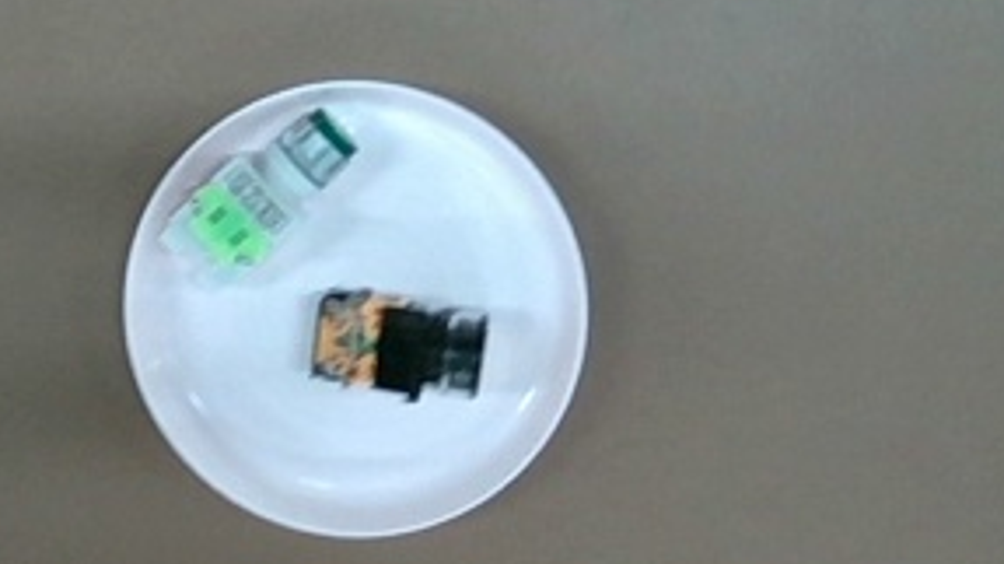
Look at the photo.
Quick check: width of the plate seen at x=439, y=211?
18.7 cm.

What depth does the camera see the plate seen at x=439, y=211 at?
54.5 cm.

